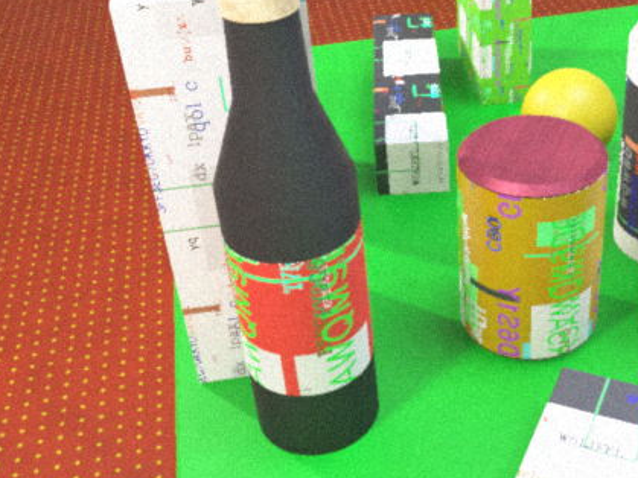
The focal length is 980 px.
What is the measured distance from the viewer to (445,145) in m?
0.620

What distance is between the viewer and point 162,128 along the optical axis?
43.3cm

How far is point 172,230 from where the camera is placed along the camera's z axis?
1.524 ft

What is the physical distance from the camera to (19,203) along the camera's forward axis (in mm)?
1952

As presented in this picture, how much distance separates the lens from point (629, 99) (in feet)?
1.703

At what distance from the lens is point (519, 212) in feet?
1.470

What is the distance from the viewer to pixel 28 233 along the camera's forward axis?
186.4 cm

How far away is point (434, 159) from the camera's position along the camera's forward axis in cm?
62.6
